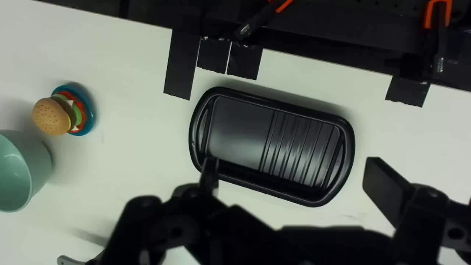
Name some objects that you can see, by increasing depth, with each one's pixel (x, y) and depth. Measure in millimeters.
- orange and black clamp: [437, 13]; 356 mm
- black rectangular tray: [304, 156]; 438 mm
- toy hamburger: [69, 109]; 475 mm
- light green cup: [26, 165]; 485 mm
- blue toy plate: [78, 92]; 495 mm

